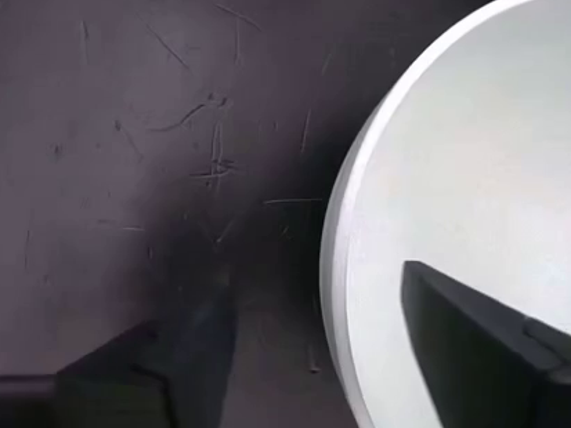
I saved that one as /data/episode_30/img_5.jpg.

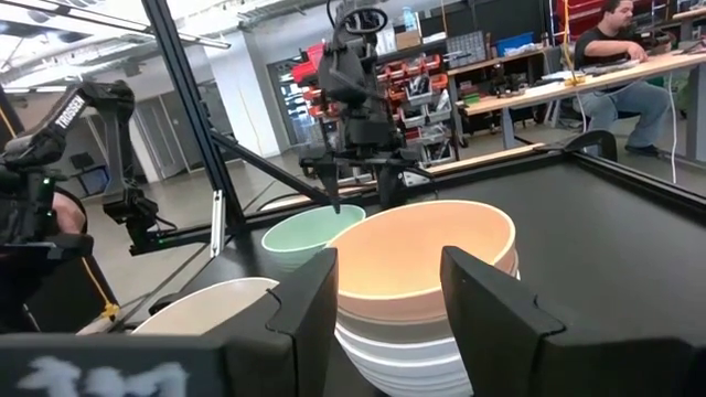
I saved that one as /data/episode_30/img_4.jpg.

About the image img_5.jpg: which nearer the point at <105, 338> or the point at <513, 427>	point at <513, 427>
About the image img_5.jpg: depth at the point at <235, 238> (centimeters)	17.9
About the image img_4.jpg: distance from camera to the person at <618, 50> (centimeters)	231.9
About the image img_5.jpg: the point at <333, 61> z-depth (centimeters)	18.8
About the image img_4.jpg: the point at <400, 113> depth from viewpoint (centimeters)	234.9
